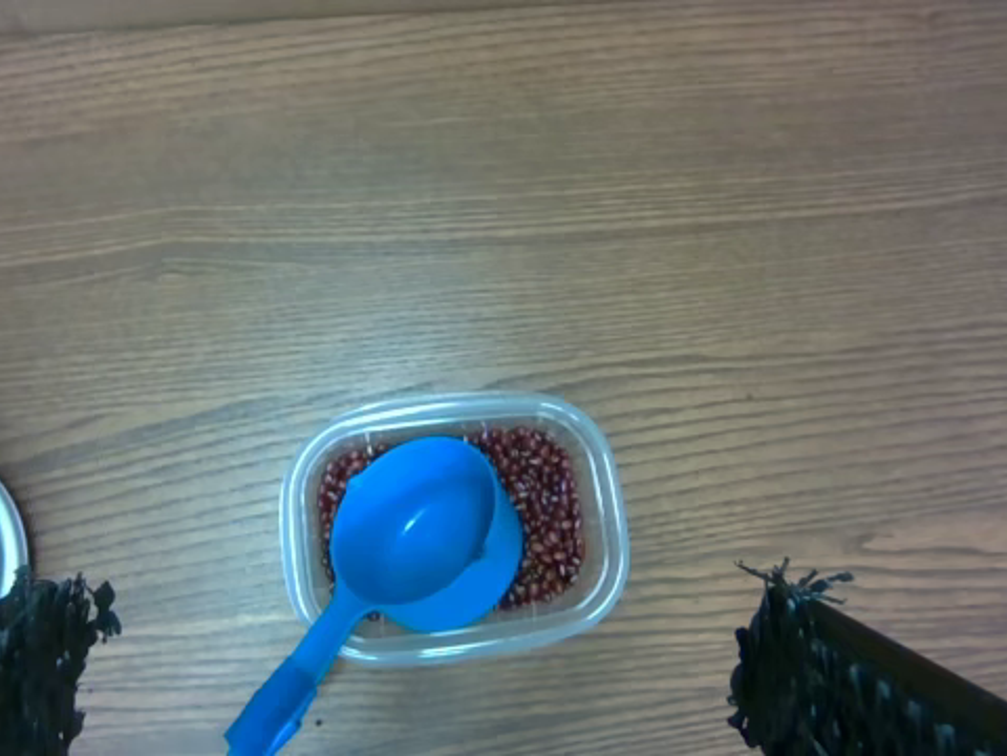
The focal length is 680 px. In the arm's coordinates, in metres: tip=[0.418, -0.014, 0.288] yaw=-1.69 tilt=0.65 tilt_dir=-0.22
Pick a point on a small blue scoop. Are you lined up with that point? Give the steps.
Small blue scoop: at (426, 532)
Spot straight below the gripper: (389, 557)
Error right in the picture ≈ 0.016 m
Error up in the picture ≈ 0.011 m
Picture right, in the arm's axes = (cos(yaw), sin(yaw)) = (cos(-1.69), sin(-1.69)) = (-0.119, -0.993)
Picture up, in the arm's axes = (-sin(yaw), cos(yaw)) = (0.993, -0.119)
Move = error right · picture right + error up · picture up = 0.016 · (-0.119, -0.993) + 0.011 · (0.993, -0.119) = (0.009, -0.017) m
Goal = tip + move = (0.418, -0.014) + (0.009, -0.017) = (0.427, -0.031) m
Distance to move = √(0.009² + (-0.017)²) = 0.019 m
Lined up (within 0.02 m)? 0.019 < 0.02, so yes
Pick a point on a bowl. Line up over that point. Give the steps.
Bowl: at (395, 421)
Spot straight below the gripper: (389, 557)
Error right in the picture ≈ 0.003 m
Error up in the picture ≈ 0.062 m
Picture right, in the arm's axes = (cos(yaw), sin(yaw)) = (cos(-1.69), sin(-1.69)) = (-0.119, -0.993)
Picture up, in the arm's axes = (-sin(yaw), cos(yaw)) = (0.993, -0.119)
Move = error right · picture right + error up · picture up = 0.003 · (-0.119, -0.993) + 0.062 · (0.993, -0.119) = (0.061, -0.010) m
Goal = tip + move = (0.418, -0.014) + (0.061, -0.010) = (0.479, -0.024) m
Distance to move = √(0.061² + (-0.010)²) = 0.062 m
Already lined up (within 0.02 m)? 0.062 ≥ 0.02, so no
